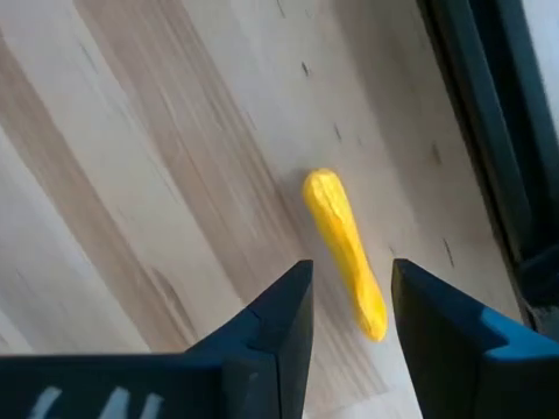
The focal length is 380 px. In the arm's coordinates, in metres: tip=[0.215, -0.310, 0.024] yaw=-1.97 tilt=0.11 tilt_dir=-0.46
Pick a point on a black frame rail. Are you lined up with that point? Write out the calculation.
Black frame rail: at (489, 151)
Going straight down, the gripper lands at: (350, 245)
Offset right in the picture ~ 0.040 m
Offset up in the picture ~ 0.034 m
Picture right, in the arm's axes = (cos(yaw), sin(yaw)) = (cos(-1.97), sin(-1.97)) = (-0.389, -0.921)
Picture up, in the arm's axes = (-sin(yaw), cos(yaw)) = (0.921, -0.389)
Move = offset right * picture right + offset up * picture up = 0.040 * (-0.389, -0.921) + 0.034 * (0.921, -0.389) = (0.016, -0.050) m
New position = tip + move = (0.215, -0.310) + (0.016, -0.050) = (0.231, -0.360) m
Length of the move = sqrt(0.016**2 + (-0.050)**2) = 0.052 m
Lined up (within 0.02 m)? 0.052 >= 0.02, so no
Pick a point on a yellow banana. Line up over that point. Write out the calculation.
Yellow banana: at (338, 233)
Going straight down, the gripper lands at: (350, 245)
Offset right in the picture ~ -0.004 m
Offset up in the picture ~ 0.005 m
Picture right, in the arm's axes = (cos(yaw), sin(yaw)) = (cos(-1.97), sin(-1.97)) = (-0.389, -0.921)
Picture up, in the arm's axes = (-sin(yaw), cos(yaw)) = (0.921, -0.389)
Move = offset right * picture right + offset up * picture up = -0.004 * (-0.389, -0.921) + 0.005 * (0.921, -0.389) = (0.006, 0.002) m
New position = tip + move = (0.215, -0.310) + (0.006, 0.002) = (0.221, -0.308) m
Length of the move = sqrt(0.006**2 + 0.002**2) = 0.006 m
Already lined up (within 0.02 m)? 0.006 < 0.02, so yes
